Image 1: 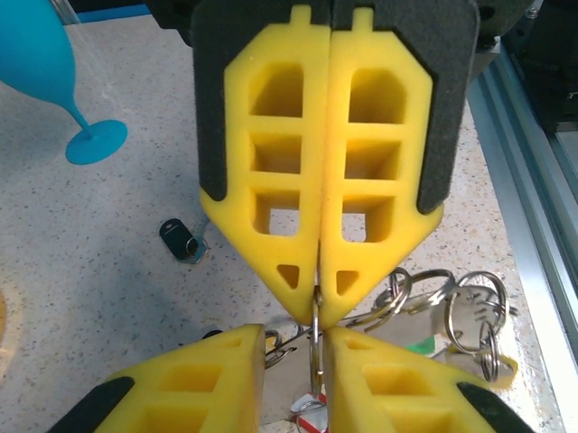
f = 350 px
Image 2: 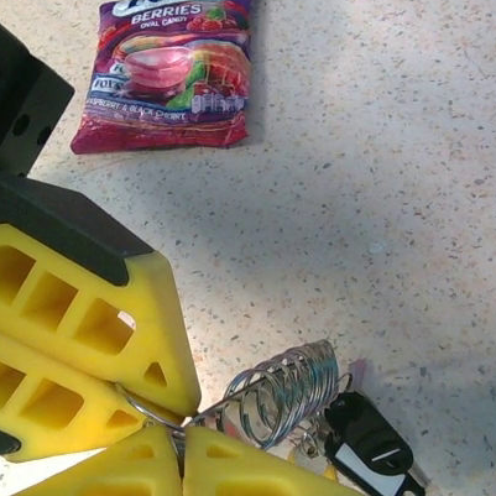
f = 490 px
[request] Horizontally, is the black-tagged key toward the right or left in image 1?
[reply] Left.
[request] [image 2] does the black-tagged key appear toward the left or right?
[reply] Right.
